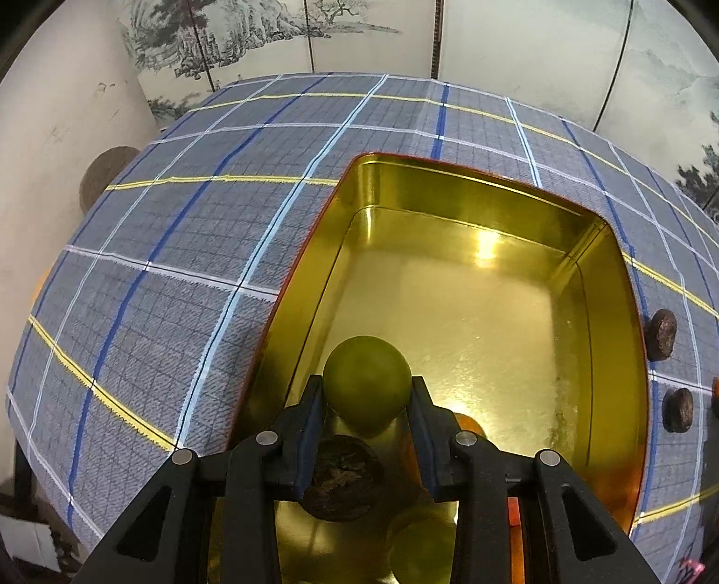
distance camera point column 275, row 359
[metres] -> 0.113
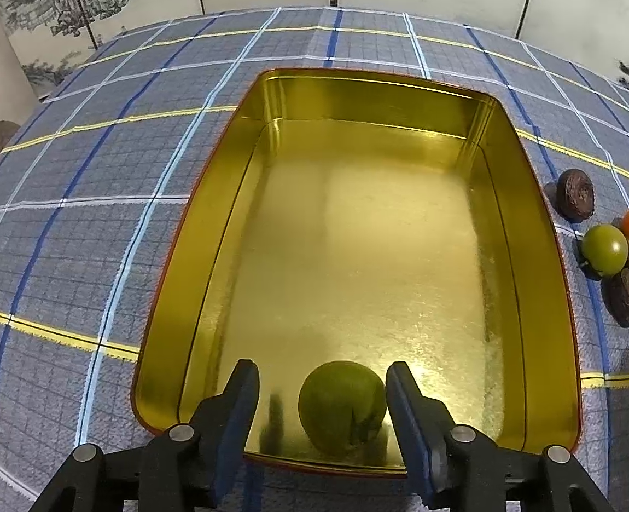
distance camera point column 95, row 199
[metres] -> 0.225
